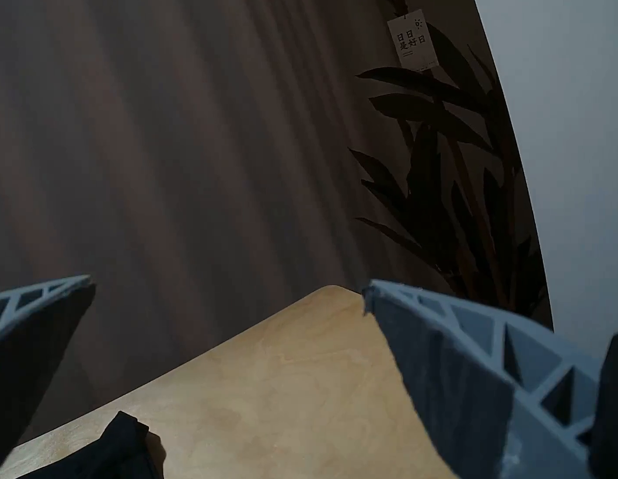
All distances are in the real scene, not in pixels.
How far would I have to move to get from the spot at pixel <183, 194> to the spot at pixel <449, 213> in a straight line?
approximately 62.1 cm

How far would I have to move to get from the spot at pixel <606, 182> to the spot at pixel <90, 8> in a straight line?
approximately 96.0 cm

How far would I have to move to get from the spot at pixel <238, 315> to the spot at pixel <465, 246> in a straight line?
approximately 57.3 cm

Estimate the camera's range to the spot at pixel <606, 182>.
approximately 44.3 cm

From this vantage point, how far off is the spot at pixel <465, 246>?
approximately 108.5 cm

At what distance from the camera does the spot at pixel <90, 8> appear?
approximately 78.6 cm

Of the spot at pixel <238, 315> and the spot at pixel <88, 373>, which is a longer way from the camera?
the spot at pixel <238, 315>

